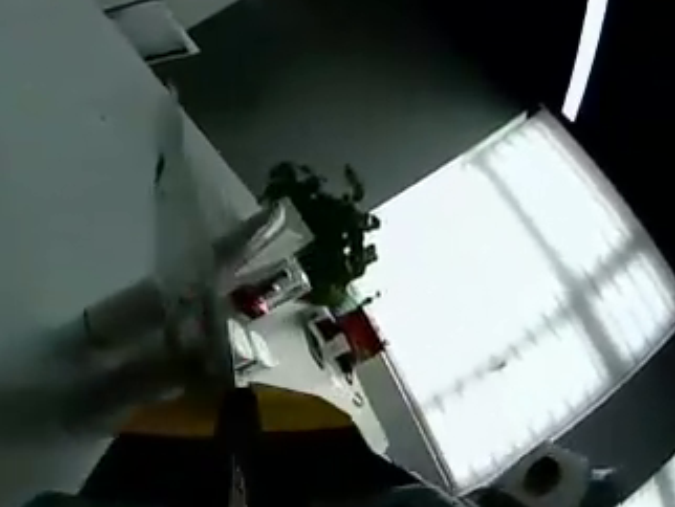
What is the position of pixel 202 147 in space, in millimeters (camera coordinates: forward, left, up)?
(1261, 405, 318)

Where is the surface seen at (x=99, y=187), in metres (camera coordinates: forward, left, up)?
(0.440, 0.265, 0.070)

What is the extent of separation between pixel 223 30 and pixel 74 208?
353.5cm

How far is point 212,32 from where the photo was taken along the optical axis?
3.308m

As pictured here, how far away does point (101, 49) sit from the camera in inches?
27.79

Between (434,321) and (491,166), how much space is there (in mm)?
1054

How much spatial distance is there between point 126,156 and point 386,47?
2.970 metres

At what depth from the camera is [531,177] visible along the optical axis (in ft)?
8.791

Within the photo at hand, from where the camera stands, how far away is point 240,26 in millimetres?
3293

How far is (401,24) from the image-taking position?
3.147 meters

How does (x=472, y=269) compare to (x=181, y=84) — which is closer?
(x=472, y=269)

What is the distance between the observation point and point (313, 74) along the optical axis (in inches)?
121.90

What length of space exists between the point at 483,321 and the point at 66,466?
2.515 m

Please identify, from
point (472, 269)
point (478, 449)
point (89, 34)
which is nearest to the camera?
point (89, 34)

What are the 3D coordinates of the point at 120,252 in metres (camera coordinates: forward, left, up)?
(0.421, 0.223, -0.003)

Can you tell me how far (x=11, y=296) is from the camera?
22.8 centimetres

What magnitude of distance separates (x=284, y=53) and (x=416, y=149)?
1.310 metres

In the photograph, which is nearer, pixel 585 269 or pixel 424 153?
pixel 585 269

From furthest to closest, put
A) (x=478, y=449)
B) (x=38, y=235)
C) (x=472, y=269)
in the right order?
(x=472, y=269) → (x=478, y=449) → (x=38, y=235)

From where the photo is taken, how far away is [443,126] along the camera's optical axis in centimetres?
286.5

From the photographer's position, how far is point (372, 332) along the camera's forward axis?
1791 millimetres

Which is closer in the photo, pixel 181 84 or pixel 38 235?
pixel 38 235

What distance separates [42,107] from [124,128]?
24.8cm
